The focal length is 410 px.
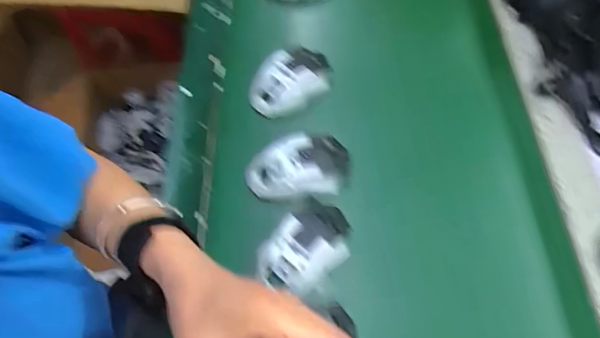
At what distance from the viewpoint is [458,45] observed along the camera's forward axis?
77.3 cm

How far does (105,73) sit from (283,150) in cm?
74.5

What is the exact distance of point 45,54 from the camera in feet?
3.39

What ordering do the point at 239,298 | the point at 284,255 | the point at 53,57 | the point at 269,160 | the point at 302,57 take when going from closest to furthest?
the point at 239,298 → the point at 284,255 → the point at 269,160 → the point at 302,57 → the point at 53,57

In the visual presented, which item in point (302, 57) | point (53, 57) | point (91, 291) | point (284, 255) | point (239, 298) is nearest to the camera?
point (239, 298)

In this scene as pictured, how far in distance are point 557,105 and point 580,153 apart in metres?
0.07

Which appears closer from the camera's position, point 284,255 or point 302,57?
point 284,255

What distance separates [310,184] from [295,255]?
82 millimetres

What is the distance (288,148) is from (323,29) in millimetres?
282

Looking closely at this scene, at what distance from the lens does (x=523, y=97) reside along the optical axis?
1.795 ft

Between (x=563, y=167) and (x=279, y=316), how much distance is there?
415mm

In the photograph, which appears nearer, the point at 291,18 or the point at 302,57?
the point at 302,57

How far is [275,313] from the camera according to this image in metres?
0.23

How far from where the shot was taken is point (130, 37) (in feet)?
3.78

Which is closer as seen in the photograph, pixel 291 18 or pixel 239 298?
pixel 239 298

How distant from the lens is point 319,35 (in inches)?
26.81

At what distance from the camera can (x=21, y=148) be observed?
280 mm

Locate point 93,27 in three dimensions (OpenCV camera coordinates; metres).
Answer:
(-0.595, -0.407, 1.178)

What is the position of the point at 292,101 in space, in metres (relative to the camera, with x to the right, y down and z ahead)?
(-0.009, -0.085, 0.517)

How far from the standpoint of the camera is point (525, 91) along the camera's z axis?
0.55m

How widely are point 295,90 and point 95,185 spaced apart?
260 mm

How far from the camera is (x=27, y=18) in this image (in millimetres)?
956

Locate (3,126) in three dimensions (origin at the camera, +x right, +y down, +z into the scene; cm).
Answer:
(-19.7, -2.9, 27.2)
